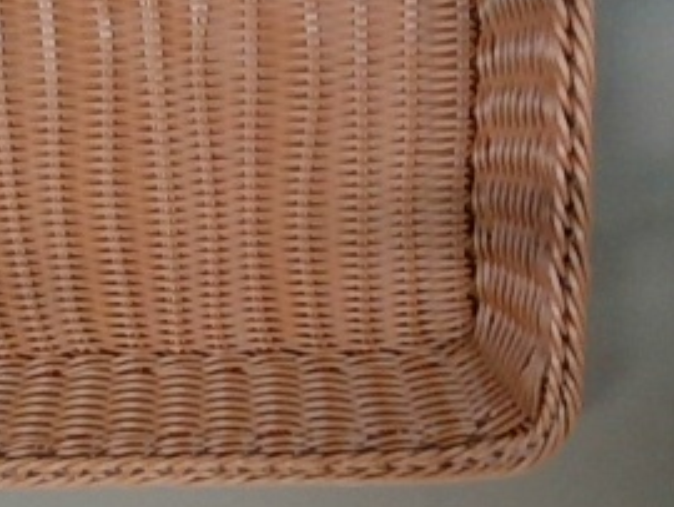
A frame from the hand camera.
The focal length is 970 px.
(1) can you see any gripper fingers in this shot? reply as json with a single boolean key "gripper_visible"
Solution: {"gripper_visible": false}
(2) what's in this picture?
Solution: a corner of an empty-looking brown wicker basket with a braided rim, sitting on a plain grey surface.
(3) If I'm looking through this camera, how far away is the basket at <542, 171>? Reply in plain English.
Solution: Approximately 38.1 centimeters.
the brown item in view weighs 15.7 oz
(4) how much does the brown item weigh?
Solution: 15.7 oz
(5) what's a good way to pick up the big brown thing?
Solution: grip it gently by the rim
